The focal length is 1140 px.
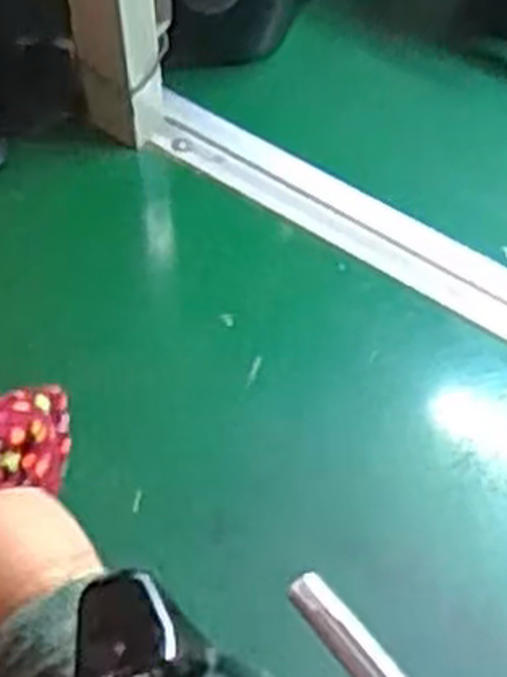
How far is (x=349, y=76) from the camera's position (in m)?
0.769

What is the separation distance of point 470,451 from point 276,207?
0.645 feet

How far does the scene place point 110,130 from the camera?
720 mm

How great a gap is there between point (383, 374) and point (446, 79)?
23.4 centimetres

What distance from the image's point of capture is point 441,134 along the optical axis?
75.4cm

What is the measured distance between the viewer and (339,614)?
510 mm

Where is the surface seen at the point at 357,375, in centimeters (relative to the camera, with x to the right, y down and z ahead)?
(5.8, 2.0, 63.9)

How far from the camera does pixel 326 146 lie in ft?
2.519

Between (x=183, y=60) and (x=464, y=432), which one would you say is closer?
(x=464, y=432)

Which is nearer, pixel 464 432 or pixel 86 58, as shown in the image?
pixel 464 432

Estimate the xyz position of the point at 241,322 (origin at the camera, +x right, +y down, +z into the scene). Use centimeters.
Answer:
(-0.7, -1.0, 65.5)

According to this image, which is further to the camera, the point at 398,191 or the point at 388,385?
the point at 398,191

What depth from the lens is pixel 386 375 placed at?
25.12 inches

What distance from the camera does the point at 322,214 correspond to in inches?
27.37

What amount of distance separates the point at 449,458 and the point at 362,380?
65mm

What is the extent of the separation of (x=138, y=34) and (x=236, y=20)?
0.357ft

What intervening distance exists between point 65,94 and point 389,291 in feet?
0.796

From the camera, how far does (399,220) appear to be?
26.73 inches

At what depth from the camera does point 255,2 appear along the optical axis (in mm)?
726

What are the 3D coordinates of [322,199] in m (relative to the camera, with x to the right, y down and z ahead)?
(0.043, -0.086, 0.699)

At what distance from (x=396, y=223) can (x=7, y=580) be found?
39.3 centimetres
